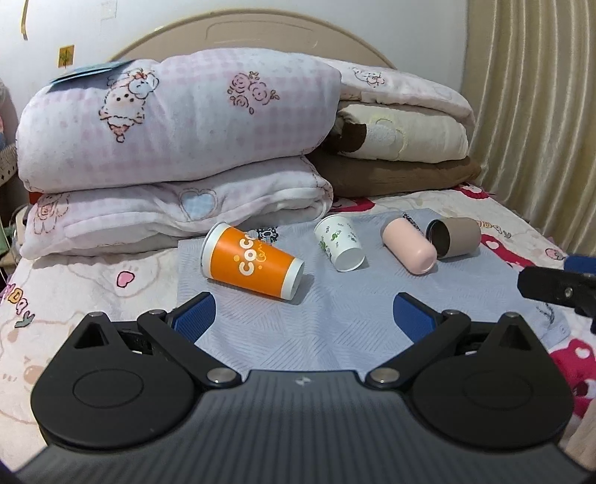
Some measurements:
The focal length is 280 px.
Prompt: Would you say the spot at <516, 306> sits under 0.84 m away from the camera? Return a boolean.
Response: True

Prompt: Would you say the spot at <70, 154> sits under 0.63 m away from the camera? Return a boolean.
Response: True

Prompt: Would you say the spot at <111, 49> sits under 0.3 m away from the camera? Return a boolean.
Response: False

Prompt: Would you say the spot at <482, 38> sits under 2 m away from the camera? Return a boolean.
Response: True

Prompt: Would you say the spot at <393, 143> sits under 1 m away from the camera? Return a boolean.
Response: True

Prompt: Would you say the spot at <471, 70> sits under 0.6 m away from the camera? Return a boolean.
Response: False

